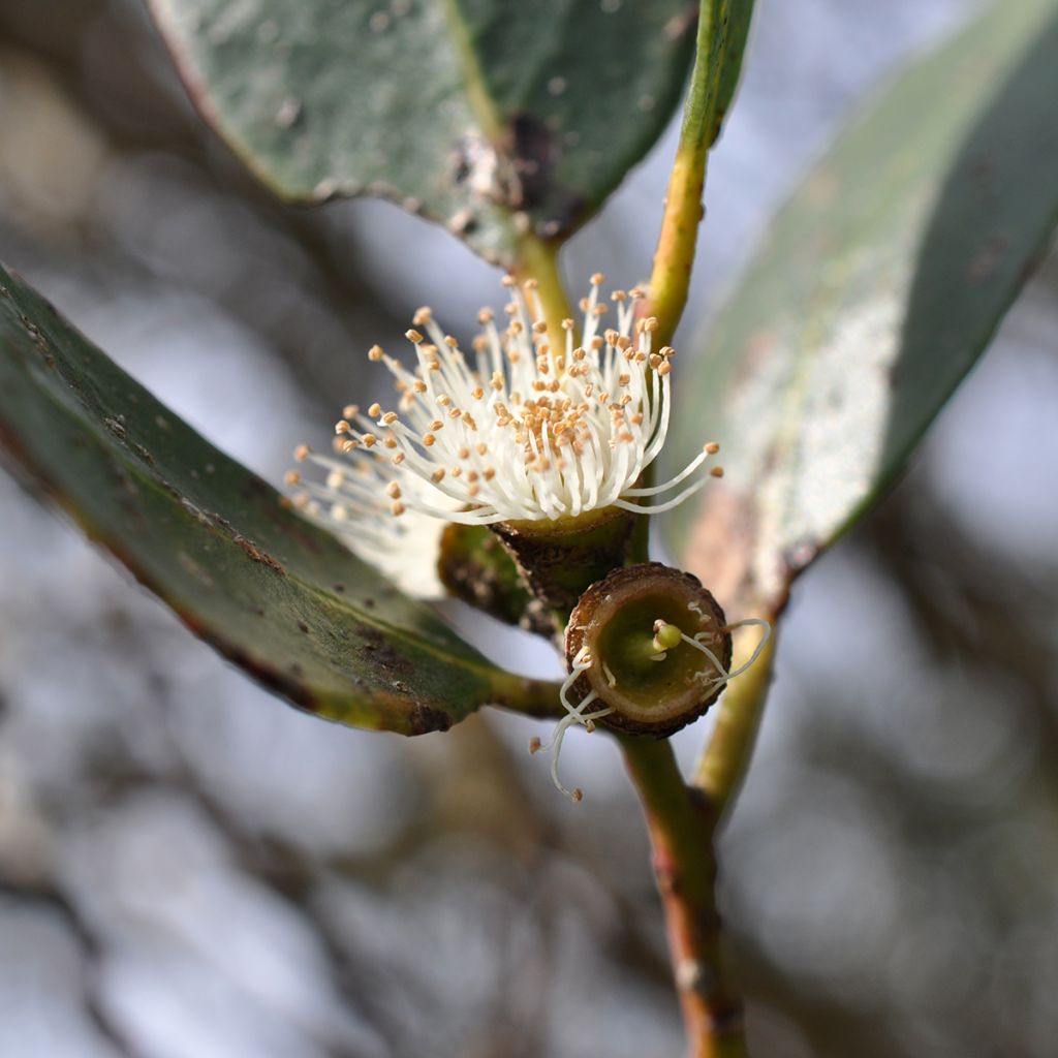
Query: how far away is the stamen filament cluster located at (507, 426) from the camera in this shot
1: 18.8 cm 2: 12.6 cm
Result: 2
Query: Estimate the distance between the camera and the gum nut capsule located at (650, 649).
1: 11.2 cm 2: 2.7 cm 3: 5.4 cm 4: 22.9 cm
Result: 1
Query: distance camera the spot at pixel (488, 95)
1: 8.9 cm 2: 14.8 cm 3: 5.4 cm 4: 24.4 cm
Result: 2
